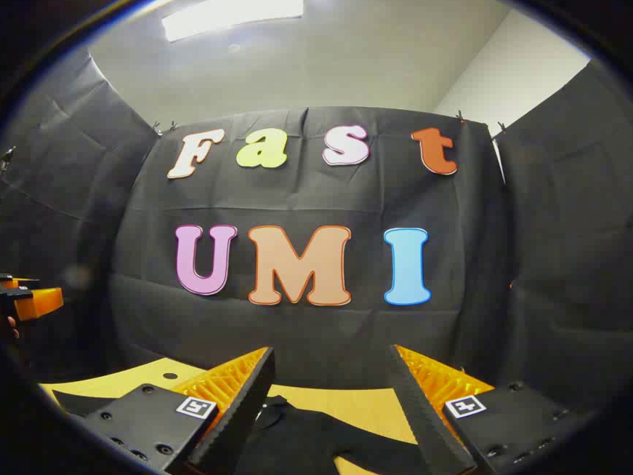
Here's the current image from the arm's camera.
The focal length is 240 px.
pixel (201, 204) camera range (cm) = 93.2
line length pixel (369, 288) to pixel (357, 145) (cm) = 70.4
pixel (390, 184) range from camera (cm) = 92.9
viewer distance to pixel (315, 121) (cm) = 108.8
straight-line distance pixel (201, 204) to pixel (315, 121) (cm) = 71.0
